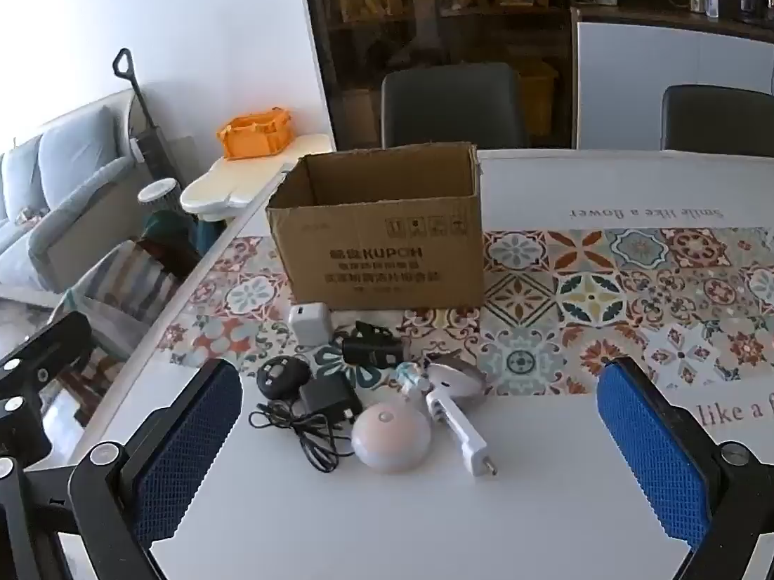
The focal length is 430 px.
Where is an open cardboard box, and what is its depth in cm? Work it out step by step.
Location: (385, 240)
Endpoints: (270, 233), (481, 224)
Span in the image = √((481 − 270)² + (233 − 224)²) = 211 px
True span ≈ 23.0 cm
Depth = focal length × true span ÷ span in the image = 430 × 23.0 ÷ 211 = 46.9 cm
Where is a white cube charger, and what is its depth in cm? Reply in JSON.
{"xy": [311, 322], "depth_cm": 47.3}
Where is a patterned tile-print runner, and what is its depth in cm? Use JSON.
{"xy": [659, 290], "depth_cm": 49.1}
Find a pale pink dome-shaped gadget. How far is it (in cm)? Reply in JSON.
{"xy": [392, 437], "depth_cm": 34.7}
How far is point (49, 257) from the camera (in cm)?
135.4
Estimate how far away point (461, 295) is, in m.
0.499
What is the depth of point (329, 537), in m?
0.297
